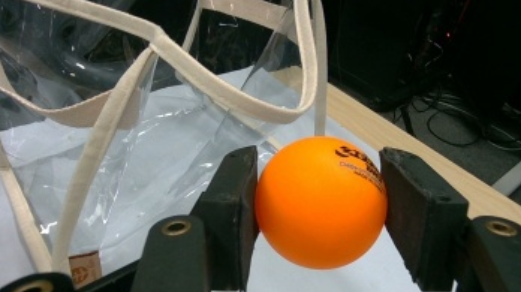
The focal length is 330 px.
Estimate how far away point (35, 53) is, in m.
0.27
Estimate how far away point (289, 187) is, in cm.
8.6
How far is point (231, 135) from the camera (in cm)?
40.2
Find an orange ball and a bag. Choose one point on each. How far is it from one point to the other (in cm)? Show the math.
Orange ball: pixel (321, 189), depth ~ 8.3 cm
Bag: pixel (116, 110), depth ~ 17.3 cm
Offset across the image ~ 10.7 cm
Depth offset = 17.3 - 8.3 = 9.0 cm
Total distance = sqrt(offset across the image**2 + depth offset**2) = sqrt(10.7**2 + 9.0**2) = 14.0 cm
